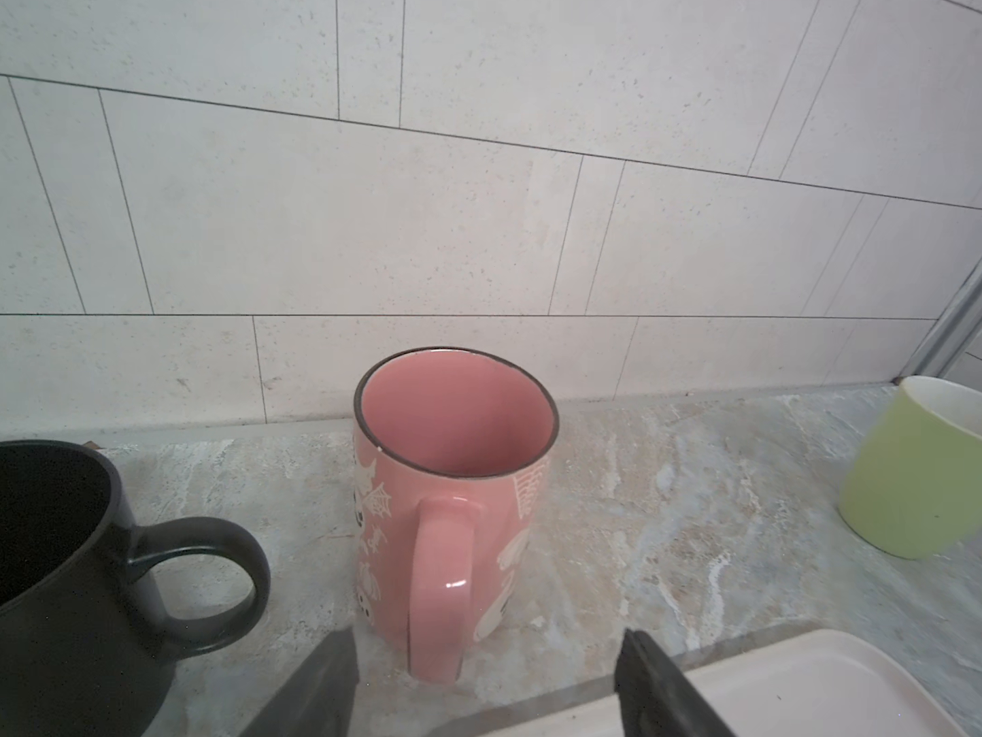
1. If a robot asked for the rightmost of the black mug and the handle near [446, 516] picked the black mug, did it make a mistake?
yes
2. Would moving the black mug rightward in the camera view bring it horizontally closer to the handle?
yes
